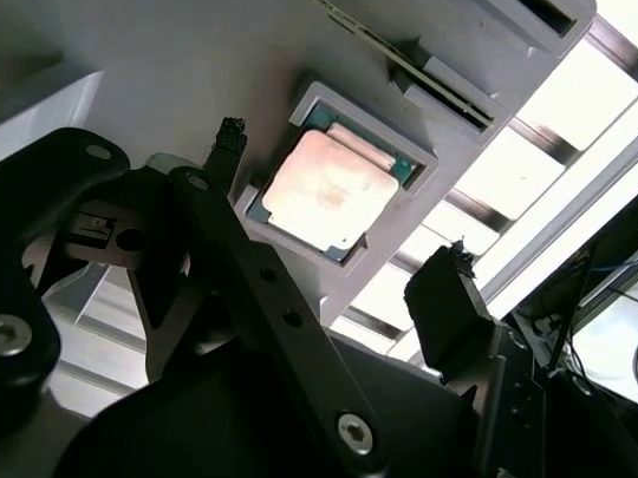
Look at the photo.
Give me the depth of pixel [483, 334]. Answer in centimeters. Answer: Looks like 12.2cm.
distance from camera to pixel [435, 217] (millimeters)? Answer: I'd say 214mm.
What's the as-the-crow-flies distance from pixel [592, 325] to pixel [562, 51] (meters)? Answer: Roughly 1.268m.
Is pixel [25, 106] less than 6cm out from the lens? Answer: no
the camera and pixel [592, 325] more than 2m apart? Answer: no
